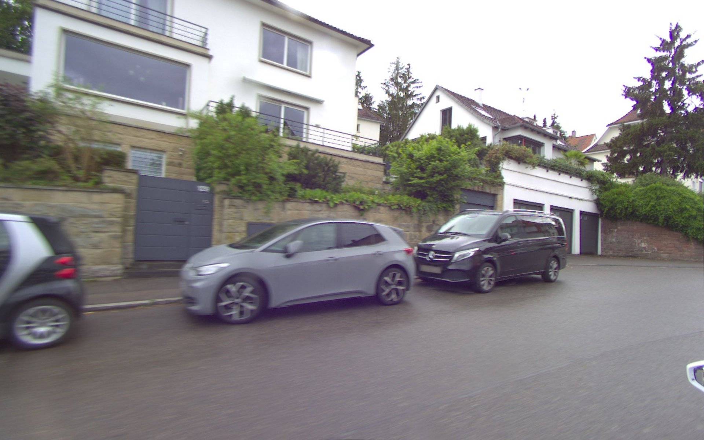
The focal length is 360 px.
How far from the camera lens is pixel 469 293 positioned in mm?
7766

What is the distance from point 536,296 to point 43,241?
8.26 metres

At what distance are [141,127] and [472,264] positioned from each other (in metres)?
11.7

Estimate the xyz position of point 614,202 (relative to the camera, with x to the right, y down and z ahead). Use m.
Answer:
(14.47, -1.08, 20.08)

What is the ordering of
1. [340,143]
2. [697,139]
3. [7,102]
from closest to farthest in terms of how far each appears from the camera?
[7,102]
[340,143]
[697,139]

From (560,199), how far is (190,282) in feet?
64.1

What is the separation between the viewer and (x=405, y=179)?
1465cm

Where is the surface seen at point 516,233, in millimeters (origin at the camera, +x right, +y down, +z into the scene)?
(4030, 250, 9020)

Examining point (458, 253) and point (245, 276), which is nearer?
point (245, 276)

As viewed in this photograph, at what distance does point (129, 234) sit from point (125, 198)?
2.64ft

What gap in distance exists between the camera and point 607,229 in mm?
21293

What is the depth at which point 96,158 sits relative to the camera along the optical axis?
8.26 metres

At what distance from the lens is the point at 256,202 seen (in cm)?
986

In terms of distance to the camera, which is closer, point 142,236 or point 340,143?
point 142,236

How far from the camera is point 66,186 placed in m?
7.61

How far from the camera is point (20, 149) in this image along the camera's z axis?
8.91 meters

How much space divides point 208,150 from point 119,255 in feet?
10.1

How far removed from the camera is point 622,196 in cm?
1997

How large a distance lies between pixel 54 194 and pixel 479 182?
42.7 ft

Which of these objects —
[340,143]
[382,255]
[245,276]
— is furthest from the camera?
[340,143]

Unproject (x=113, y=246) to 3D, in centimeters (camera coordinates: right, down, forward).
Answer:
(-532, 51, 796)

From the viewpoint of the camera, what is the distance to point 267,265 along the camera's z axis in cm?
545

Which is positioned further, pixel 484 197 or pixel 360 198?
pixel 484 197
